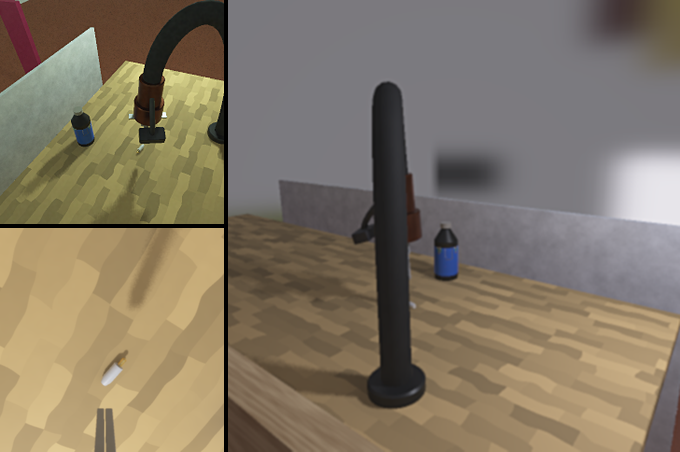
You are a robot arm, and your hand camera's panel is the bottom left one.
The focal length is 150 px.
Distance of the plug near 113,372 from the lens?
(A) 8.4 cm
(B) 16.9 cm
B
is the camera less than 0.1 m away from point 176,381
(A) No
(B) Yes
A
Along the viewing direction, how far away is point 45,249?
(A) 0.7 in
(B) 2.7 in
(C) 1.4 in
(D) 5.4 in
D
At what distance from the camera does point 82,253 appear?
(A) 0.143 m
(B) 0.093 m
A
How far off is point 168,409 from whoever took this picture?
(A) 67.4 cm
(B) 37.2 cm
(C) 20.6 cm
C
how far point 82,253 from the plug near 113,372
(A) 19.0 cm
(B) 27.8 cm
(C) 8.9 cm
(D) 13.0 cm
D
